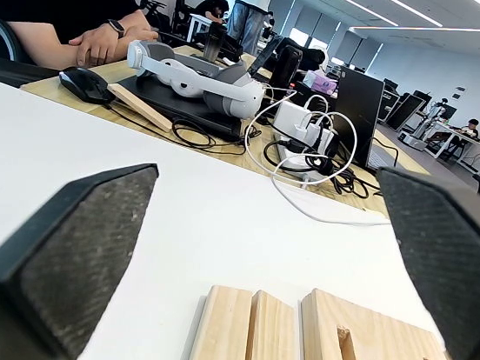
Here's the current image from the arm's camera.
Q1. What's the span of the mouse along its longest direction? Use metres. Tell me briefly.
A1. The estimate for the length of the mouse is 0.101 metres.

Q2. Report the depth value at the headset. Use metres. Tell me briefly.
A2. Seen from the camera, the headset lies at a depth of 0.539 metres.

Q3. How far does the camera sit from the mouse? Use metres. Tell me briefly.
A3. From where the picture was taken, the mouse is about 0.470 metres away.

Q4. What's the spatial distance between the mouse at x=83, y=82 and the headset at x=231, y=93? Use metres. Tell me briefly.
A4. The headset at x=231, y=93 lies at a distance from the mouse at x=83, y=82 of about 0.264 metres.

